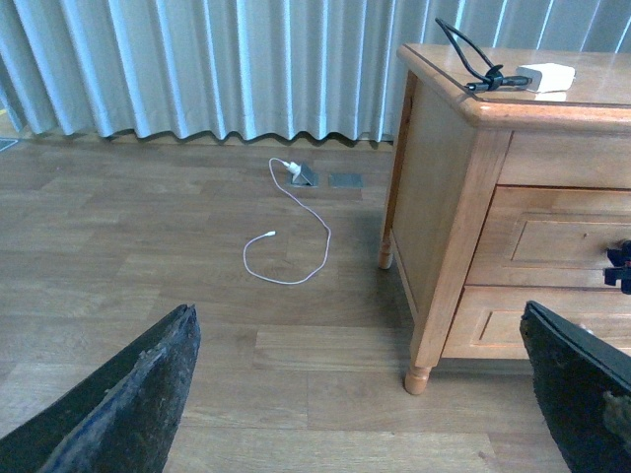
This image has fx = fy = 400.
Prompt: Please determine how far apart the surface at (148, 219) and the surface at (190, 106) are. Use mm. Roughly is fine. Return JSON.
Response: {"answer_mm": 683}

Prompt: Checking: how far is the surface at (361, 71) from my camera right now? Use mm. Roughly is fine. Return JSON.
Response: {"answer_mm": 1585}

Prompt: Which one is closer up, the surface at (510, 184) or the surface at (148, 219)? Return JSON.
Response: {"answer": "surface at (510, 184)"}

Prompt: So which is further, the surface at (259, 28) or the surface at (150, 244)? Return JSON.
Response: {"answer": "surface at (259, 28)"}

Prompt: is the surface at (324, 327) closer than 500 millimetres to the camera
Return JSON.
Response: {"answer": false}

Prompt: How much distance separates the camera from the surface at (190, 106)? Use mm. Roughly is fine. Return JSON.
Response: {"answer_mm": 1658}

